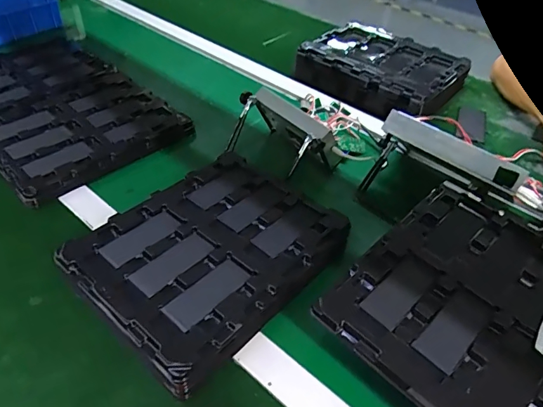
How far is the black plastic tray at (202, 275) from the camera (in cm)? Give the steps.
Edge pixels: (158, 377), (341, 213)
Real size: about 29.1 cm
Apparent size = sqrt((341 - 158)^2 + (377 - 213)^2) = 246 px
Focal length: about 430 px
Distance = focal length * real size / apparent size = 430 * 29.1 / 246 = 50.9 cm
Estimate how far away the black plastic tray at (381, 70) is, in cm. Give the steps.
Edge pixels: (298, 46), (450, 99)
Real size: about 32.2 cm
Apparent size = sqrt((450 - 298)^2 + (99 - 46)^2) = 161 px
Distance = focal length * real size / apparent size = 430 * 32.2 / 161 = 86.0 cm
